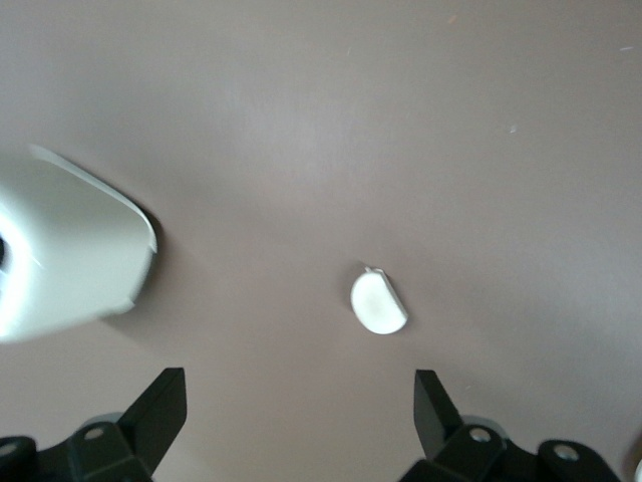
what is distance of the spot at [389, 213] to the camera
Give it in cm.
About 40.0 centimetres.
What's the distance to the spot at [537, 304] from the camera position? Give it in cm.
Close to 37.6 centimetres.
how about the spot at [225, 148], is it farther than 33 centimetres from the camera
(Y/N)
Y.
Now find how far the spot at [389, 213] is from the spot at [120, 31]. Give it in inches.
Close to 14.8 inches.
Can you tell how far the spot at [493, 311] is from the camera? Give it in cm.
Roughly 38.6 centimetres from the viewpoint.
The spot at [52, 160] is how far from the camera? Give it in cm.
It's about 47.8 centimetres away.
